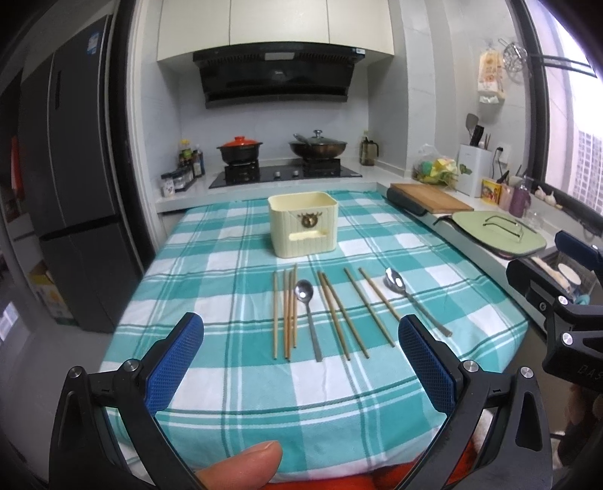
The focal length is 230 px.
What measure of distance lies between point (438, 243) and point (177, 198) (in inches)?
40.35

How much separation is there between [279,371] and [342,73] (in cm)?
145.6

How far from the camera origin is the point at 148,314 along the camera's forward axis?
0.39m

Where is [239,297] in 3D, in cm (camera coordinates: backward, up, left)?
(-44.7, -9.6, 11.9)

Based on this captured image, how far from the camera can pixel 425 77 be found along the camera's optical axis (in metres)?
0.85

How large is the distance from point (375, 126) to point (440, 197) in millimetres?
832

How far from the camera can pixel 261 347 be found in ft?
1.12

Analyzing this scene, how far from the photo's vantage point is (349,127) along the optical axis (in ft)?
4.61

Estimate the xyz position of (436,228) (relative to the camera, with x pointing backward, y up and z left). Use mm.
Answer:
(-642, 67, -430)

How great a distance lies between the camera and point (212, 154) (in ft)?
4.42

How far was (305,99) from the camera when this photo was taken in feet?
4.12

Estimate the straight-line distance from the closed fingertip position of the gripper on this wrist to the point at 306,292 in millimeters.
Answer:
311

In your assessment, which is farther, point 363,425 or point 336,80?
point 336,80

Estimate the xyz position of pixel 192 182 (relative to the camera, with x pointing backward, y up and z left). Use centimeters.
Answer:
(-113.5, 36.2, 57.9)

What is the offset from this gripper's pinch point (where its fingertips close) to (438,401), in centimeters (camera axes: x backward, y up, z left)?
(6.8, -2.2, -5.2)

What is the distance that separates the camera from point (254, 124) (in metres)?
1.31

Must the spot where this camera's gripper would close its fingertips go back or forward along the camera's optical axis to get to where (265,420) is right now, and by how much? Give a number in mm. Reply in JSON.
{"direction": "forward", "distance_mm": 101}

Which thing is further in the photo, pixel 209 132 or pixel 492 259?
pixel 209 132

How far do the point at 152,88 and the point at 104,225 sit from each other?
689mm

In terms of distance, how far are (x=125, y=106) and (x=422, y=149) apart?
4.630 feet

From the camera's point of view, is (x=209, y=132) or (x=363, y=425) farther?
(x=209, y=132)

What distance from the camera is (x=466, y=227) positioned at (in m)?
0.53

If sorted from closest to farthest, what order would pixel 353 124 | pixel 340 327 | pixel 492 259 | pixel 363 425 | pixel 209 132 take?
pixel 363 425, pixel 340 327, pixel 492 259, pixel 209 132, pixel 353 124

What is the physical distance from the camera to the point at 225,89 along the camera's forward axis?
1.05 m

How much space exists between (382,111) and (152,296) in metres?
1.47

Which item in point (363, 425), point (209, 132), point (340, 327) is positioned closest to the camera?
point (363, 425)

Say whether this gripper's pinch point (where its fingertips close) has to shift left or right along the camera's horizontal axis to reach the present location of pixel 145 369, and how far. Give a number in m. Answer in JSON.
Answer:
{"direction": "left", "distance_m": 0.055}
